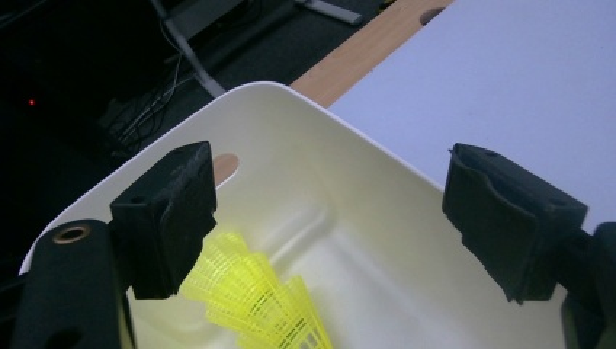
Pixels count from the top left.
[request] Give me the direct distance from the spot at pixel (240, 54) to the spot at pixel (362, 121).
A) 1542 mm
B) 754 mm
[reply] A)
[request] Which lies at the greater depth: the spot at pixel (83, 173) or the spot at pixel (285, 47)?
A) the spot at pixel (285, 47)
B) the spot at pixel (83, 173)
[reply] A)
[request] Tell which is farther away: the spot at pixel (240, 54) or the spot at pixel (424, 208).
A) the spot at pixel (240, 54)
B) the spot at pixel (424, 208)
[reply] A)
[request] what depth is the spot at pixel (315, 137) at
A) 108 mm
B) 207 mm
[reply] B)
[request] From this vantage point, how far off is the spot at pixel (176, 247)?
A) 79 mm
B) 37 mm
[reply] A)
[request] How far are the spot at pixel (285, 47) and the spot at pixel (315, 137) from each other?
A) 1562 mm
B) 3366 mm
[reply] A)
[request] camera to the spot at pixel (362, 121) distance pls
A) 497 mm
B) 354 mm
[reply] B)
